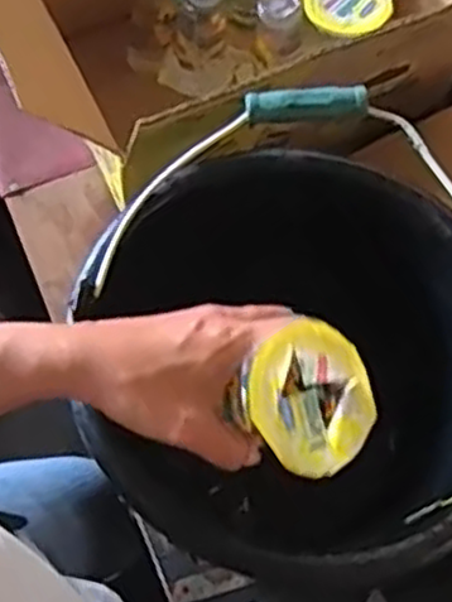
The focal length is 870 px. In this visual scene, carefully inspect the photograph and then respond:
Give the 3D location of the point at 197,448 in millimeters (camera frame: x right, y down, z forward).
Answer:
(-15, 75, 447)

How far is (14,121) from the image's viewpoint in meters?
0.83

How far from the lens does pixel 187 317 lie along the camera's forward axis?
0.46 meters

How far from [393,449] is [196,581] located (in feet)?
0.61

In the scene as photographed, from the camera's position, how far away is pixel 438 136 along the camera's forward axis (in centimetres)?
74.6

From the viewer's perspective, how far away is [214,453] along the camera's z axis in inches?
17.79

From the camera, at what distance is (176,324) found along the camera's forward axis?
0.46 metres

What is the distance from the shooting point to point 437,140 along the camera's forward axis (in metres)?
0.74

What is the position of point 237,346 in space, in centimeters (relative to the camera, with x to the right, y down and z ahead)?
(0.6, 2.3, 45.5)

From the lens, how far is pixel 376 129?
0.79m

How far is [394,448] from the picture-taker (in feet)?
2.28

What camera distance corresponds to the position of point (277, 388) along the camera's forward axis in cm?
43.3

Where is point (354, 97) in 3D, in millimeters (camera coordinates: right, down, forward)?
(80, -128, 543)

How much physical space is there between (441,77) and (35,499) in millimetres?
507
